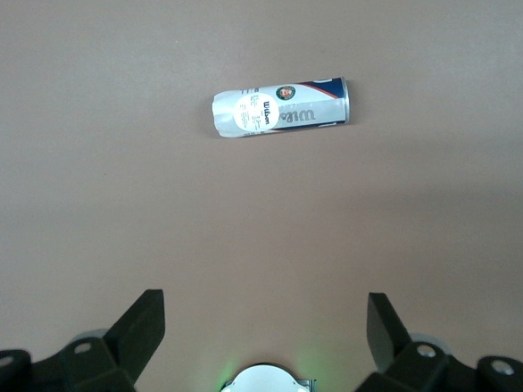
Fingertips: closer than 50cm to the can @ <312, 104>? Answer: yes
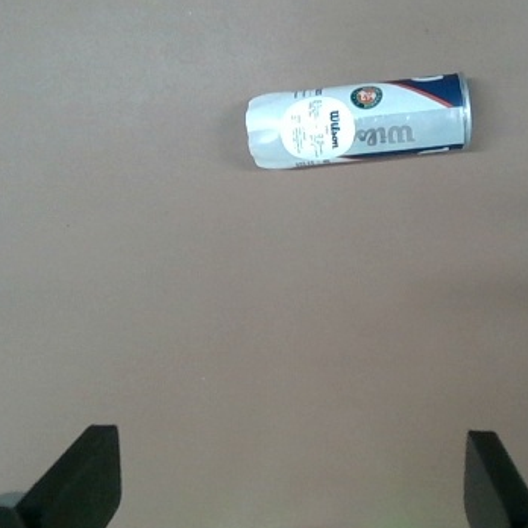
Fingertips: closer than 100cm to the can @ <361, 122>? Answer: yes
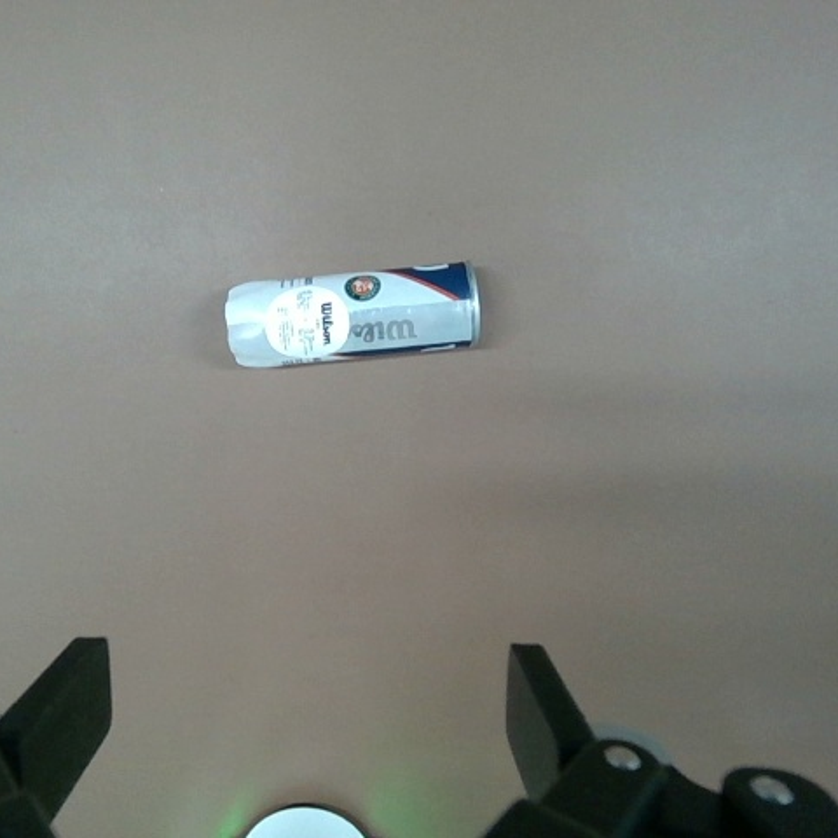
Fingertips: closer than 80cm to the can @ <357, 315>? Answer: yes
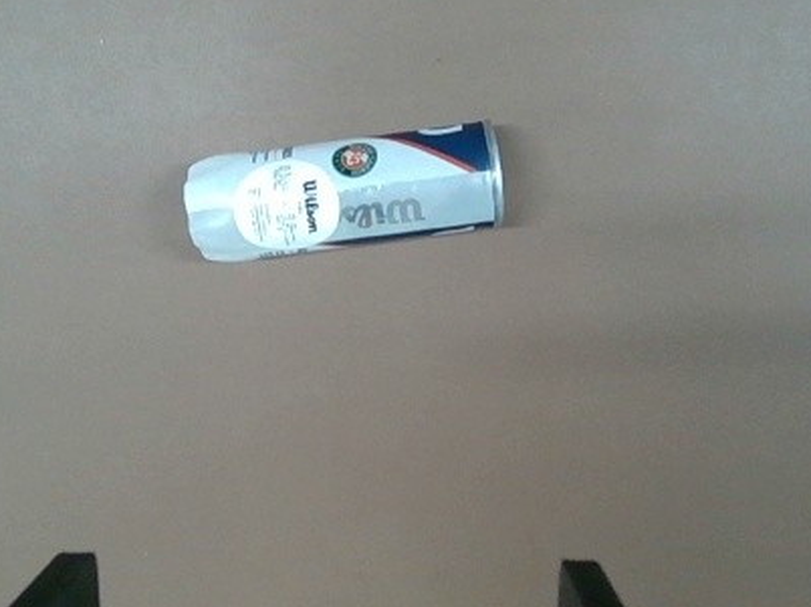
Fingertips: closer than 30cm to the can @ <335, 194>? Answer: no
